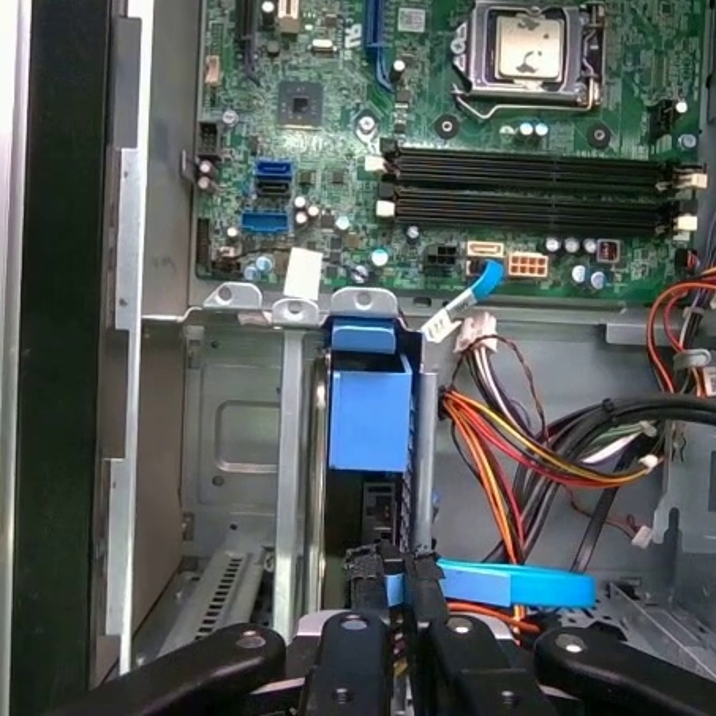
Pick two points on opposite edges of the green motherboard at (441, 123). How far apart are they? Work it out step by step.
Actual span ~ 24.4 cm
Endpoints: (199, 117), (699, 131)
Span in the image = sqrt((699 - 199)**2 + (131 - 117)**2) = 500 px
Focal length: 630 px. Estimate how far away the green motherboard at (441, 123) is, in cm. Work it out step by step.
Depth = focal length * actual span / span in the image = 630 * 24.4 / 500 = 30.7 cm
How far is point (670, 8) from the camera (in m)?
0.30
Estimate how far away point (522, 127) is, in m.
0.30
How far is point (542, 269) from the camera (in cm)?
29.7
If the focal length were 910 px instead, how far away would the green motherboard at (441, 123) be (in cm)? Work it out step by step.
Depth = focal length * actual span / span in the image = 910 * 24.4 / 500 = 44.4 cm
